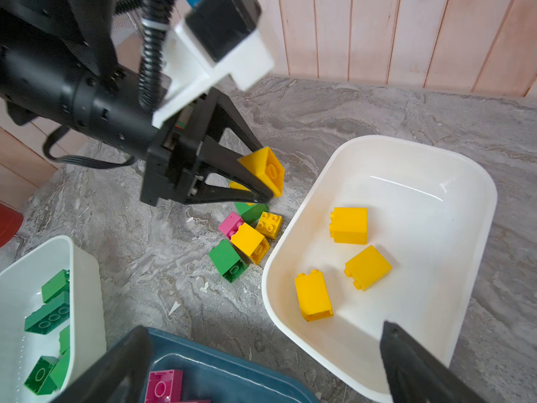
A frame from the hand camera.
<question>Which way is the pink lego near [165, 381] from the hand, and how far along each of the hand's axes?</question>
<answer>Left by 4.2 inches / down by 7.9 inches / forward by 3.6 inches.</answer>
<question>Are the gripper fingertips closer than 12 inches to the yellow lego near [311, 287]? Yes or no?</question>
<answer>Yes.</answer>
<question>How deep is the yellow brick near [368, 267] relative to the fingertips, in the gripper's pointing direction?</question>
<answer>5.7 inches.</answer>
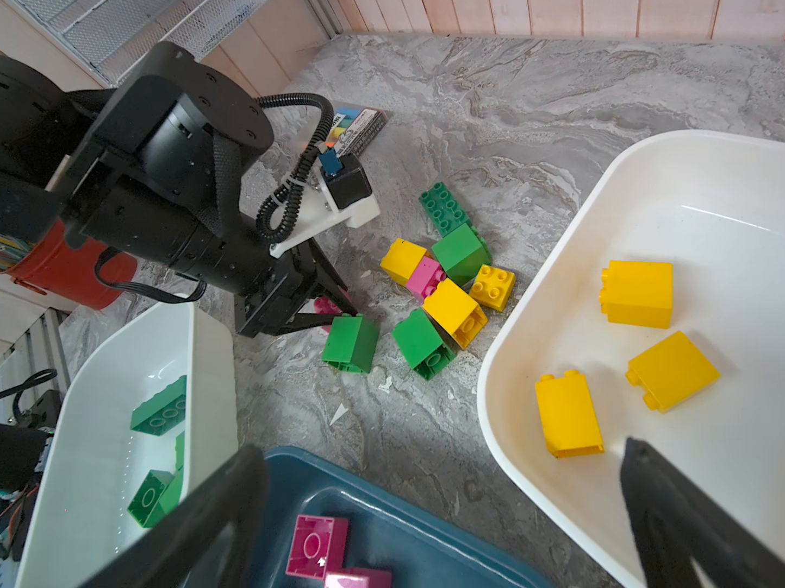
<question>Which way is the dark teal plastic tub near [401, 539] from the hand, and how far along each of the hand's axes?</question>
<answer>Left by 0.9 inches / down by 7.4 inches / forward by 3.1 inches.</answer>
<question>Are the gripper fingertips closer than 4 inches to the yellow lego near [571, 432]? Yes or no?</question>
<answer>No.</answer>
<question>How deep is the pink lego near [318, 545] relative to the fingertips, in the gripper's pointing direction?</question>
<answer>3.0 inches.</answer>
